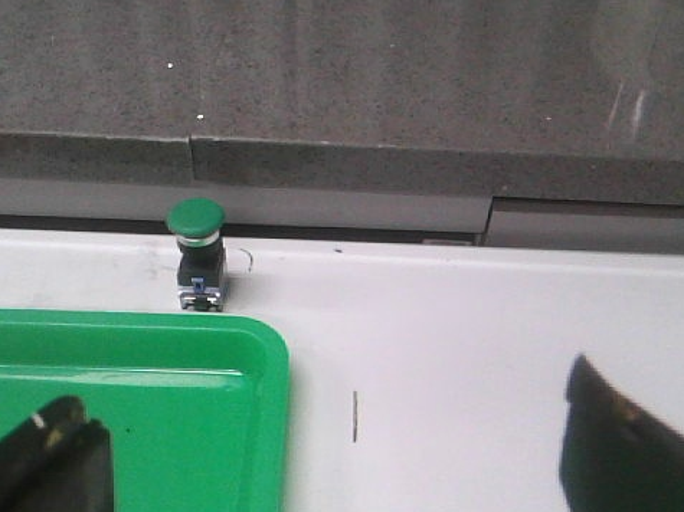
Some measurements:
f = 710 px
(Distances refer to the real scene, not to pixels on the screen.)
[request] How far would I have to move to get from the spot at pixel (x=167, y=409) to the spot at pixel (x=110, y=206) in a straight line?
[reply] around 20 cm
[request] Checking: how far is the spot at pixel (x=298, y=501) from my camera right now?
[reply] around 40 cm
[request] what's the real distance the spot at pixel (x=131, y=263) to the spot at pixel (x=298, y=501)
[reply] around 24 cm
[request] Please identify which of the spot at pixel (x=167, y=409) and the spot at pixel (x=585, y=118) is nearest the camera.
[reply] the spot at pixel (x=167, y=409)
